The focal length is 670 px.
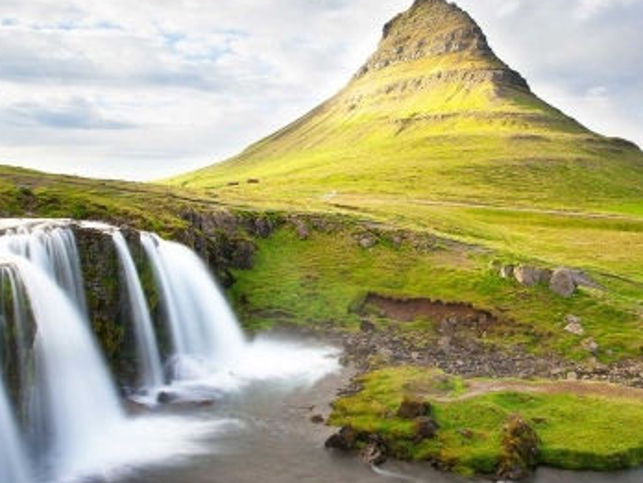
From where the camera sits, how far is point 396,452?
30.7m

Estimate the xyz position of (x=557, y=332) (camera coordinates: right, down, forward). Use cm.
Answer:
(1785, 686, 5007)

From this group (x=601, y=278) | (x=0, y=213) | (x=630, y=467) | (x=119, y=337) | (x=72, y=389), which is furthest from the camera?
(x=601, y=278)

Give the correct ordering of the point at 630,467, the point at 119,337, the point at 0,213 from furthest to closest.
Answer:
the point at 0,213 → the point at 119,337 → the point at 630,467

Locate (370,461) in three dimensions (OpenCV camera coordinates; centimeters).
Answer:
(221, 976, 3004)

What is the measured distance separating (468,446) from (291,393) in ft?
42.2

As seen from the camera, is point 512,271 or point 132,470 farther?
point 512,271

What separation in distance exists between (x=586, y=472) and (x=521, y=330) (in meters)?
22.7

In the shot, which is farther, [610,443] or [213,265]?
[213,265]

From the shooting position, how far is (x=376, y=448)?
30722 mm

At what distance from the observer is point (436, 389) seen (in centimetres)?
3742

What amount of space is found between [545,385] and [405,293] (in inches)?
872

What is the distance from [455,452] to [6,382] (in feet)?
65.7

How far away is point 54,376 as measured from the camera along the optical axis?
113 ft

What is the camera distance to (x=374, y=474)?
95.0 ft

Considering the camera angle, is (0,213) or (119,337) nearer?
(119,337)

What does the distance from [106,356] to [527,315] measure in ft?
103

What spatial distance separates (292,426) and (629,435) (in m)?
16.4

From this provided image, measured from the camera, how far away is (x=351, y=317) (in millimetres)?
55859

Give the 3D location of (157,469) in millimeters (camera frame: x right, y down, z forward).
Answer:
(-7056, 9884, 30065)

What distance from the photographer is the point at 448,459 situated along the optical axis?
29448 mm

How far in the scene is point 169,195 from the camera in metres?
79.4

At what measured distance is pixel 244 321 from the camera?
5473 cm
